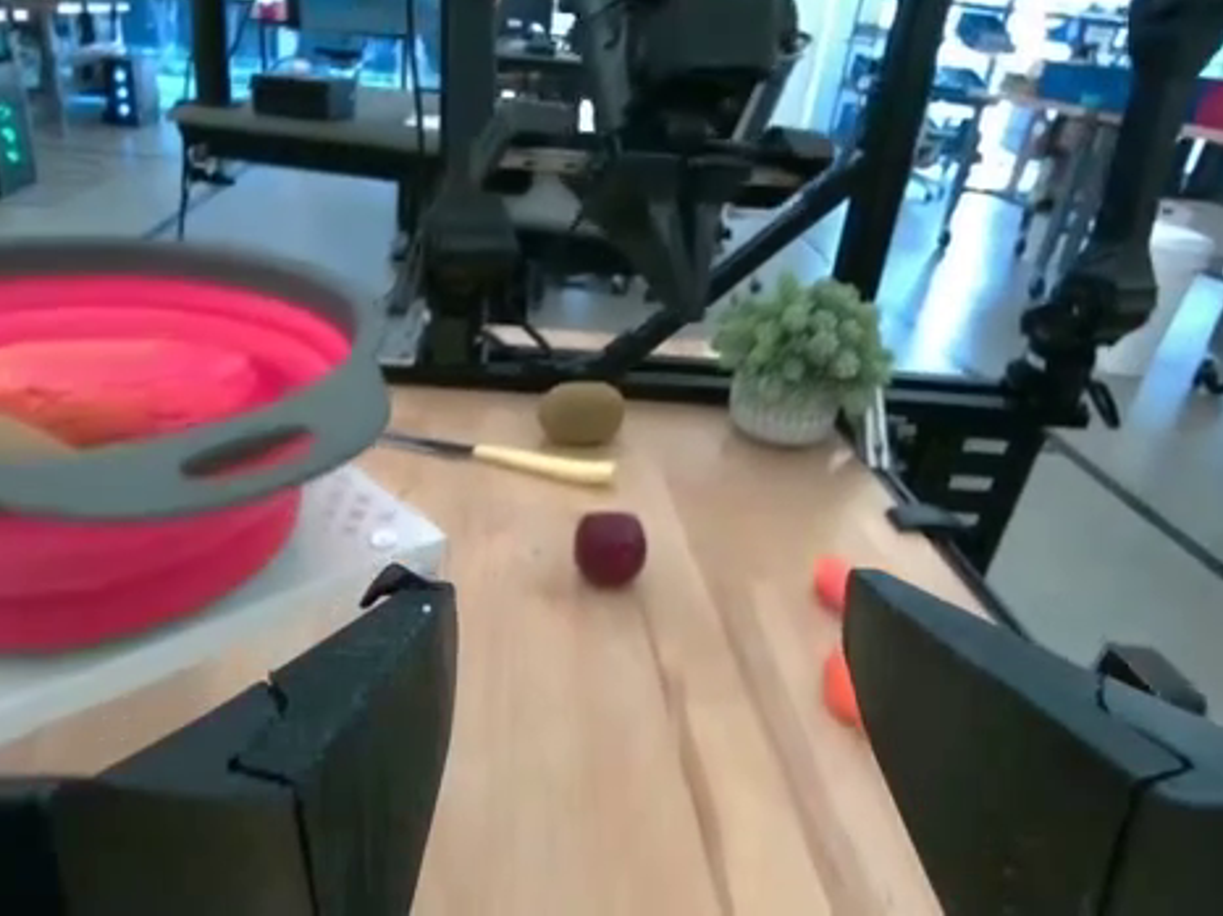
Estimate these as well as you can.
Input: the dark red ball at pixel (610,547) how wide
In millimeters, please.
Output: 43
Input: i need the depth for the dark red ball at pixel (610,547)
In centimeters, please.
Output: 51.7
